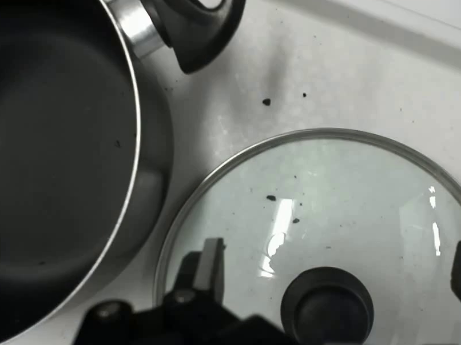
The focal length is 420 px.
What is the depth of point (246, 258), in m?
0.313
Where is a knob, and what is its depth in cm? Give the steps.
Position in the image: (329, 311)
Opposite edges: (281, 313), (371, 302)
Size in the image = √((371 − 281)² + (313 − 302)²) = 91 px
True size ≈ 5.6 cm
Distance = focal length × true size / size in the image = 420 × 5.6 / 91 = 25.8 cm
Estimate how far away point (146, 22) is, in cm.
21.4
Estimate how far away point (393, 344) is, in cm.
30.1
